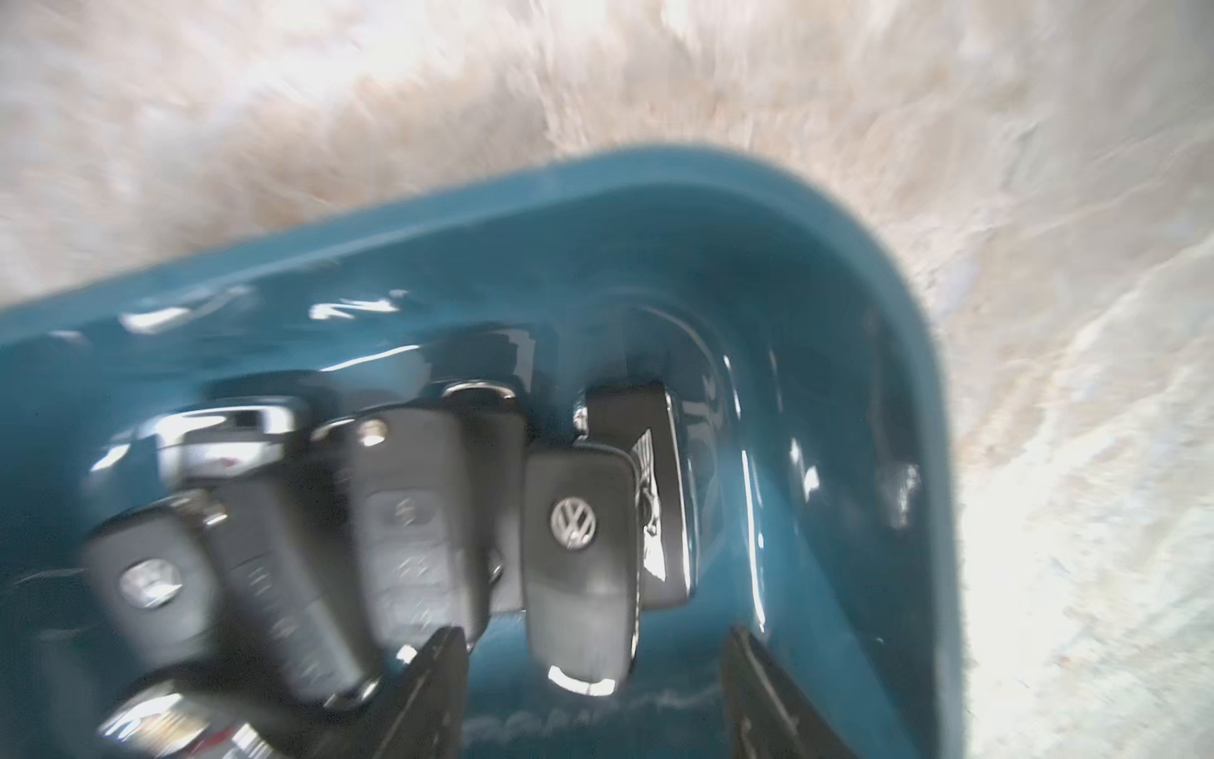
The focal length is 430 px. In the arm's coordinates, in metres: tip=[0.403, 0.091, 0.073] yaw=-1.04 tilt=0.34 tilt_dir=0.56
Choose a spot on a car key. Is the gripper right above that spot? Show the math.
Car key: at (579, 559)
Where the gripper would land: (595, 584)
Gap right in the picture ≈ -0.005 m
Gap up in the picture ≈ 0.006 m
Picture right, in the arm's axes = (cos(yaw), sin(yaw)) = (cos(-1.04), sin(-1.04)) = (0.506, -0.862)
Picture up, in the arm's axes = (-sin(yaw), cos(yaw)) = (0.862, 0.506)
Move = gap right × picture right + gap up × picture up = -0.005 × (0.506, -0.862) + 0.006 × (0.862, 0.506) = (0.003, 0.007) m
New position = tip + move = (0.403, 0.091) + (0.003, 0.007) = (0.406, 0.098) m
Distance to move = √(0.003² + 0.007²) = 0.008 m
Lined up (within 0.02 m)? 0.008 < 0.02, so yes
